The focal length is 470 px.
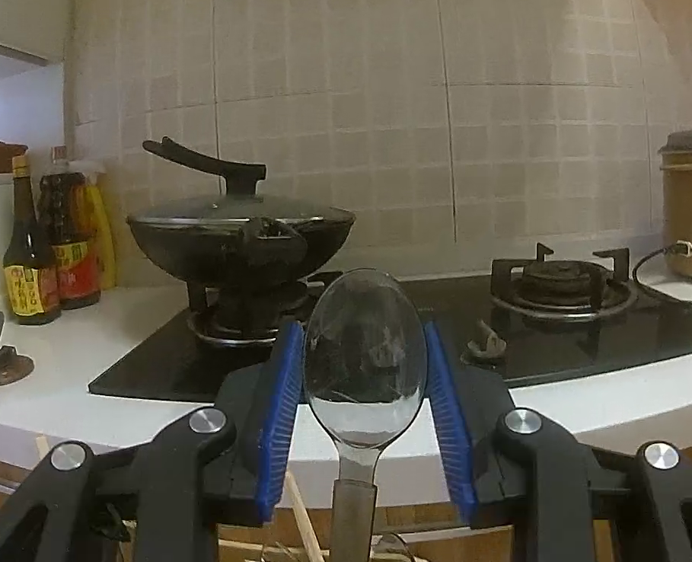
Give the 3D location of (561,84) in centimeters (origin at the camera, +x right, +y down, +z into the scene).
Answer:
(42.6, -37.9, 79.4)

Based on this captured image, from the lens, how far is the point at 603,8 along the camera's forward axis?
2.449ft

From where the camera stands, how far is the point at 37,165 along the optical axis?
737 millimetres

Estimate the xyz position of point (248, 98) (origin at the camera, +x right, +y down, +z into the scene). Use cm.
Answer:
(-18.9, -34.3, 83.2)

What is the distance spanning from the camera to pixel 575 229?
86.0 cm

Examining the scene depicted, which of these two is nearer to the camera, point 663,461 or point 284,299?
point 663,461

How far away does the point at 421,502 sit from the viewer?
0.332 m

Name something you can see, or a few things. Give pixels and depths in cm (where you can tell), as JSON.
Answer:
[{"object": "large metal spoon", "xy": [365, 358], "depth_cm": 11.7}, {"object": "black gas hob", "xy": [558, 327], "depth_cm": 51.2}, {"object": "white counter", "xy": [597, 397], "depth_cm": 35.6}, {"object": "lidded wok", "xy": [238, 234]}]

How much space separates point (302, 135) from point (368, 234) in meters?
0.224

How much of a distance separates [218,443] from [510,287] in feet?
1.964

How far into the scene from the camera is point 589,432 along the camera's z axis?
0.313 metres

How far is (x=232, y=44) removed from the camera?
2.649 feet

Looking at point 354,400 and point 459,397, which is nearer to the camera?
point 459,397

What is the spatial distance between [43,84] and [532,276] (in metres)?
1.031

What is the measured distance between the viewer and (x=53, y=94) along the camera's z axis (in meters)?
0.810

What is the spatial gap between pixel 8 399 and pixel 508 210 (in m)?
0.859

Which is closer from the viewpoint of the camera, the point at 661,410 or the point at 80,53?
the point at 661,410

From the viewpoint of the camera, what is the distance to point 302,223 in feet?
1.638
